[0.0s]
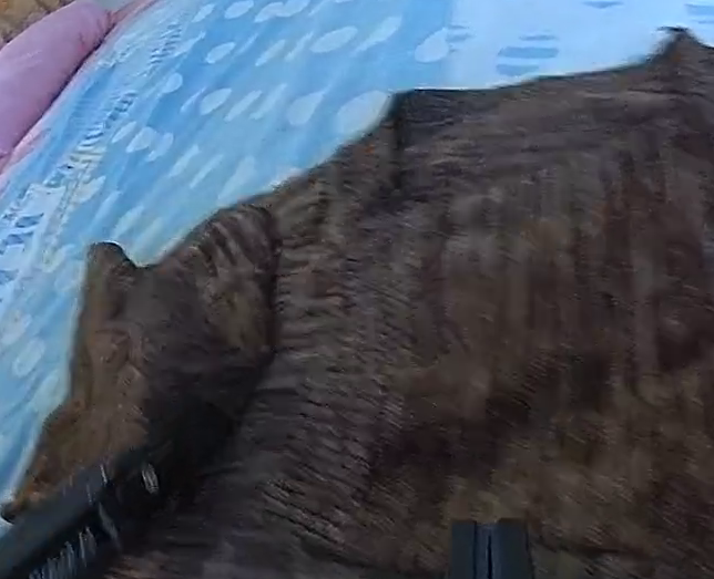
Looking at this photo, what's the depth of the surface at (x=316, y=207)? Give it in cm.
approximately 28.4 centimeters

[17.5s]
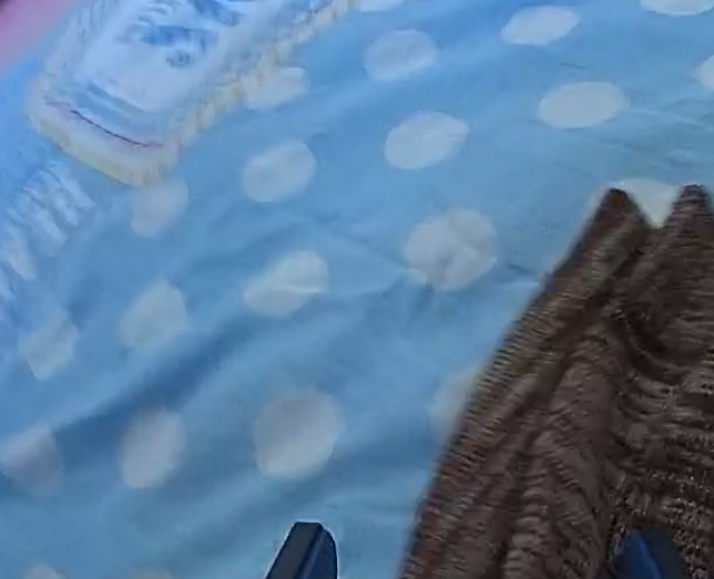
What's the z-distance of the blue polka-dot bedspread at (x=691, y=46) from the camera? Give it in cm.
approximately 21.0 centimeters

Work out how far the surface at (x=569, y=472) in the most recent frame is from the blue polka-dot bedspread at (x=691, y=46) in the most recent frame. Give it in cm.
approximately 16.8 centimeters

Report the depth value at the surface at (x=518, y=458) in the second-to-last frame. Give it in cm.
approximately 15.7 centimeters

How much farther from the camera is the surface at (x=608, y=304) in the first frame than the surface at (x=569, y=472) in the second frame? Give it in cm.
3.9 centimeters

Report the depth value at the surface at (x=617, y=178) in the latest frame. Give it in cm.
approximately 19.3 centimeters

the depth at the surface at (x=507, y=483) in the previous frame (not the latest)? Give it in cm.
approximately 15.4 centimeters

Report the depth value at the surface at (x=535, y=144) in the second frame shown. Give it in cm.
approximately 21.6 centimeters

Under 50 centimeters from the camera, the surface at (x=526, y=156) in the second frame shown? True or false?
true

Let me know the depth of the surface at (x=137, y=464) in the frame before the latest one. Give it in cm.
approximately 19.0 centimeters

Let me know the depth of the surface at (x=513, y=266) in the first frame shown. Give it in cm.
approximately 19.4 centimeters

